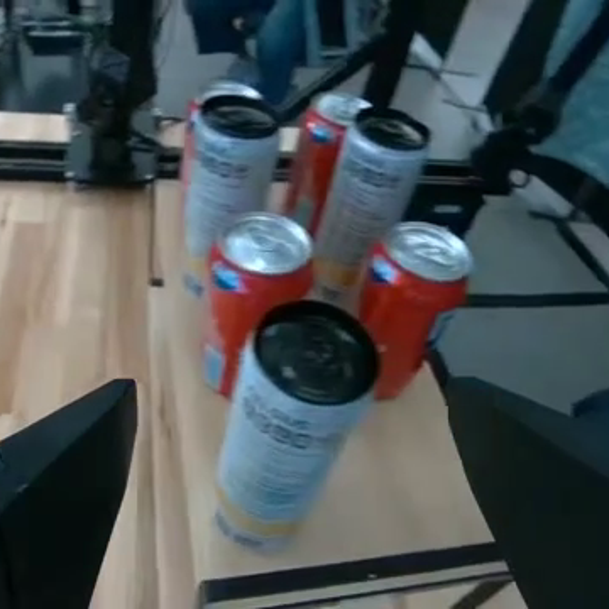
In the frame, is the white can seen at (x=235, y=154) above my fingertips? Yes.
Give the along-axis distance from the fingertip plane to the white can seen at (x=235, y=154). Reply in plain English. The approach-axis offset between the TCP and the white can seen at (x=235, y=154) is 25.9 cm.
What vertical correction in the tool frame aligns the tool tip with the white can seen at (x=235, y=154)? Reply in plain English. In the gripper's frame, the white can seen at (x=235, y=154) sits relative to its pointing line, up or down, at 2.9 cm up.
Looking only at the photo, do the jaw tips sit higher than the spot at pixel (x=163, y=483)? Yes.
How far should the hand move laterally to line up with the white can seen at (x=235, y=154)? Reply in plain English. The left/right gap between the gripper fingers and the white can seen at (x=235, y=154) measures 1.9 cm left.
